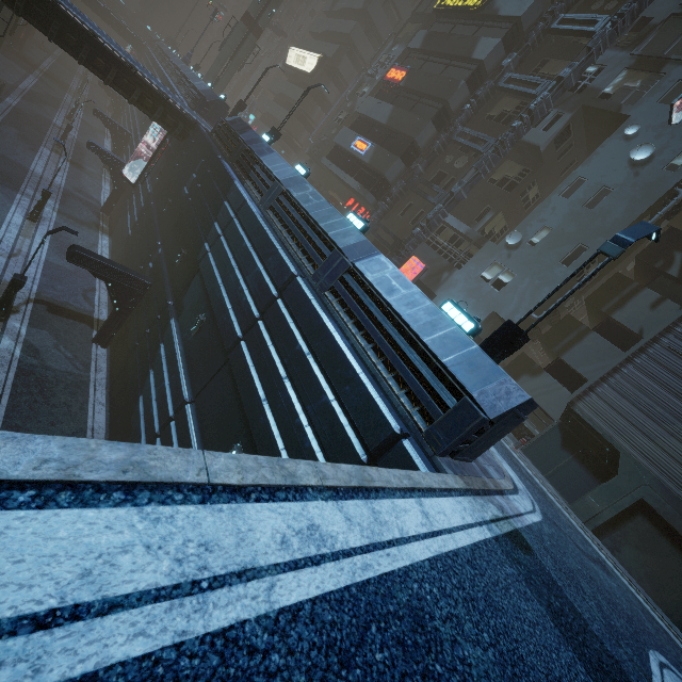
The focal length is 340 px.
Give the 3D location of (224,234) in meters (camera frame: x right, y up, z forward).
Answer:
(-5.11, 4.65, 14.95)

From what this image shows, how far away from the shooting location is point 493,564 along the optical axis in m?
4.80

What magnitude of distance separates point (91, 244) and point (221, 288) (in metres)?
19.5

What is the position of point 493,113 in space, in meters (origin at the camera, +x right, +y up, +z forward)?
(10.72, 15.95, 23.91)

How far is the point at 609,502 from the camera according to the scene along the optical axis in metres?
12.7

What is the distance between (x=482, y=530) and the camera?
213 inches

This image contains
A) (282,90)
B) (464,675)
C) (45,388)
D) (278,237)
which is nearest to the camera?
(464,675)

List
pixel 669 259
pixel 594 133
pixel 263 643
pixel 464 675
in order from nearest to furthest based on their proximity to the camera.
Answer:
pixel 263 643 < pixel 464 675 < pixel 669 259 < pixel 594 133

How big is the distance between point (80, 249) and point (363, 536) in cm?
1835

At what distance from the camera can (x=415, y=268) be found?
2366 centimetres

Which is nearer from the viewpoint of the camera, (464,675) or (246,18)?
(464,675)

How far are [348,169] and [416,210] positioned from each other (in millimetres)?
6849

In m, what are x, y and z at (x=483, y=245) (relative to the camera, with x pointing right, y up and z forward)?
(8.77, 5.88, 21.02)

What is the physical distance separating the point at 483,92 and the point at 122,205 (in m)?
29.7

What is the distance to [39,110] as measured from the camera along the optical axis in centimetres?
3700

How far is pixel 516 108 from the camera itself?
23.0 m

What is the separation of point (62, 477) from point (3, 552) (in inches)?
15.0

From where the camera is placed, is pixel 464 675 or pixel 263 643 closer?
pixel 263 643

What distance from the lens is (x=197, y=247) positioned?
1576 centimetres

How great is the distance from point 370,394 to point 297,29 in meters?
75.2

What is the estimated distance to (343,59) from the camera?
133 feet

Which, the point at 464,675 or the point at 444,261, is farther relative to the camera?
the point at 444,261

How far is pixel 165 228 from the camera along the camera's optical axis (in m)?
20.2
